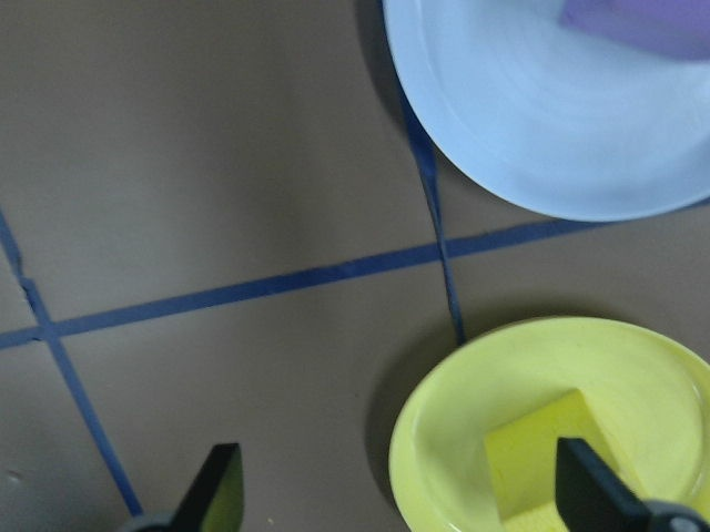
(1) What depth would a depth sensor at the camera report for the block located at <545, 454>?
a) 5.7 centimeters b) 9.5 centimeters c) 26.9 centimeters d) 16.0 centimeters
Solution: c
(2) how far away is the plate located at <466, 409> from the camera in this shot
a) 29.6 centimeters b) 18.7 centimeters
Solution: a
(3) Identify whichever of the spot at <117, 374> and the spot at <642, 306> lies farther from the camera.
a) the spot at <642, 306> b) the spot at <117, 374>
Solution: b
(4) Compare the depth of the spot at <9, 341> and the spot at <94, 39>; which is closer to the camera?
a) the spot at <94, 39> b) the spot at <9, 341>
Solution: a
